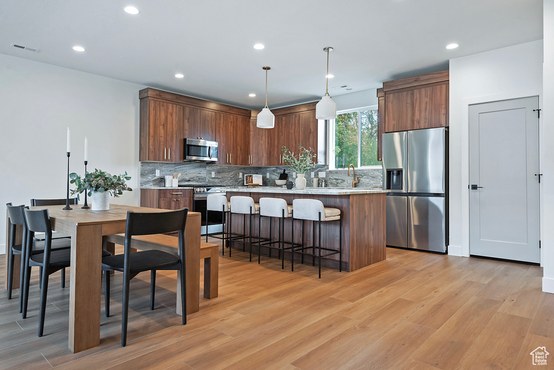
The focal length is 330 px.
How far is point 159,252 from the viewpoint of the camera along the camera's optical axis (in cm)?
241

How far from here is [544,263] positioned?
291 centimetres

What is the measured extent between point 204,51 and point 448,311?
12.4 feet

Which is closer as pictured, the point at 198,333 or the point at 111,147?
the point at 198,333

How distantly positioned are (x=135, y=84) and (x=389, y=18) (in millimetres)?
4155

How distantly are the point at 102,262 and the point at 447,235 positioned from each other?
4.15 metres

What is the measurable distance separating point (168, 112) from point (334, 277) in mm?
3995

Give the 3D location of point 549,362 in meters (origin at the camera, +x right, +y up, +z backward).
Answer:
(1.40, -0.91, -1.71)

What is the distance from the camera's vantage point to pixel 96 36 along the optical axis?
370 cm

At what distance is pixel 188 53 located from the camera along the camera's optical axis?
166 inches

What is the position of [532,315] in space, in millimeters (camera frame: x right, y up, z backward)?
(1794, -917, -2340)

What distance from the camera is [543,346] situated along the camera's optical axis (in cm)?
188

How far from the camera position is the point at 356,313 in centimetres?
236

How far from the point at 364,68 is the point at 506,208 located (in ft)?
8.46

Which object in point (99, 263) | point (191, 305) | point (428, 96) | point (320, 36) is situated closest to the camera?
point (99, 263)

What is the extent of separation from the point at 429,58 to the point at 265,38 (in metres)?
2.22

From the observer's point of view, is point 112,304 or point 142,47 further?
point 142,47

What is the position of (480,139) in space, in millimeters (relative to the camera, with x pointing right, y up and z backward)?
(2569, 573, -4195)

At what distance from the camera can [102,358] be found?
1722mm

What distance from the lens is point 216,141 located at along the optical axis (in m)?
6.42

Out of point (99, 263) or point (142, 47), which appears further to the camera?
point (142, 47)

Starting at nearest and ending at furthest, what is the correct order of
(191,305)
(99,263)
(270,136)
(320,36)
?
(99,263) < (191,305) < (320,36) < (270,136)

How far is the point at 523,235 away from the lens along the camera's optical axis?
388 cm
